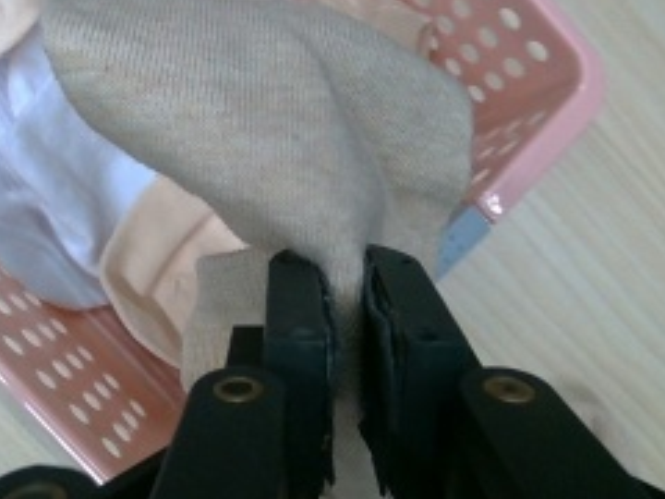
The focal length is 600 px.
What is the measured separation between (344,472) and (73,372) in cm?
14.3

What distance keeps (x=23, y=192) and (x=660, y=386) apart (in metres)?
0.306

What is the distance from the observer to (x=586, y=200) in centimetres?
29.7

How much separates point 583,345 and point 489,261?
6.2 cm

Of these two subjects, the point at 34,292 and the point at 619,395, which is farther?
the point at 619,395

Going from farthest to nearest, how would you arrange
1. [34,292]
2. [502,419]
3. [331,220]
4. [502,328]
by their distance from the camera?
[502,328] > [34,292] > [331,220] > [502,419]

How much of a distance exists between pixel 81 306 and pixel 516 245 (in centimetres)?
19.8

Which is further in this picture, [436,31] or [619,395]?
[619,395]

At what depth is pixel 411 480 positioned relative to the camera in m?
0.080

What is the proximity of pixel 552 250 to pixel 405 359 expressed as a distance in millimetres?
236

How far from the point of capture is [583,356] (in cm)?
29.5

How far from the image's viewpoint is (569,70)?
0.695ft

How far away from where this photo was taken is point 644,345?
0.302 metres

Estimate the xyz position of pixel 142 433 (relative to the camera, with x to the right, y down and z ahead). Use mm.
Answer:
(-70, 68, 215)

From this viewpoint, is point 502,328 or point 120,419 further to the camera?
point 502,328

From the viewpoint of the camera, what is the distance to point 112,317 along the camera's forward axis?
25.1 cm

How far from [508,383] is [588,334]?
0.245 m

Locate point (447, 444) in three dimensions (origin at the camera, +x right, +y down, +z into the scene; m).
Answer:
(0.015, 0.025, 0.078)

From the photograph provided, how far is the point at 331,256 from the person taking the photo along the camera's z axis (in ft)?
0.299

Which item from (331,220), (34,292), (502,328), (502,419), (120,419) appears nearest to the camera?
(502,419)

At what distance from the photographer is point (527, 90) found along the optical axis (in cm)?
23.5

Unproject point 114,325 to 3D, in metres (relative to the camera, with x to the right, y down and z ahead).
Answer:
(-0.094, 0.033, 0.252)

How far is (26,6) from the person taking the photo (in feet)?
0.695
